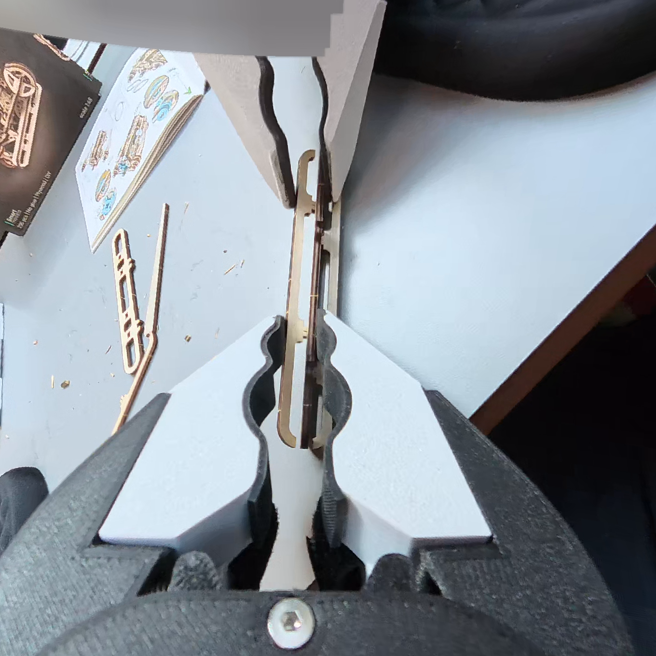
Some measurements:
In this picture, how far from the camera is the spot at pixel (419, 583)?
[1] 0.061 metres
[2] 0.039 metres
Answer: [1] 0.061 metres
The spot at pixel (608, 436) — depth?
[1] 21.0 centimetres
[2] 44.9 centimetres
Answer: [1] 21.0 centimetres
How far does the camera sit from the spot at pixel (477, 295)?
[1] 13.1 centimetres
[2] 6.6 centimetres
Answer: [1] 13.1 centimetres
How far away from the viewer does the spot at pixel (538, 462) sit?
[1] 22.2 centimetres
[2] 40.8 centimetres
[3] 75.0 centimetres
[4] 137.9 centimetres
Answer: [1] 22.2 centimetres
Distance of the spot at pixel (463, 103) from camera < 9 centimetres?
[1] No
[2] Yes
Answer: [1] No
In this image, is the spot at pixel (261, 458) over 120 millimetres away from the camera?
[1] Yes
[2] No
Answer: [2] No
